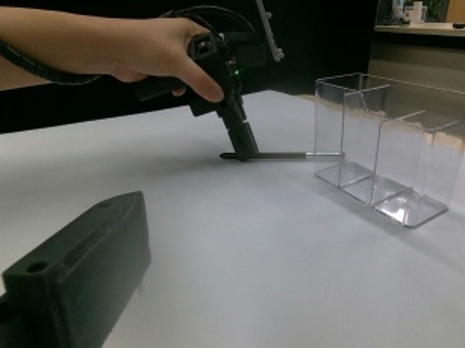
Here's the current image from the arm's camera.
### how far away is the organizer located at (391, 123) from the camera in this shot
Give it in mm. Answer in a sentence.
The distance from the camera to the organizer located at (391, 123) is 249 mm.

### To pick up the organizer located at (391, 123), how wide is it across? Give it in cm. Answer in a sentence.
Edge to edge, the organizer located at (391, 123) spans 13 cm.

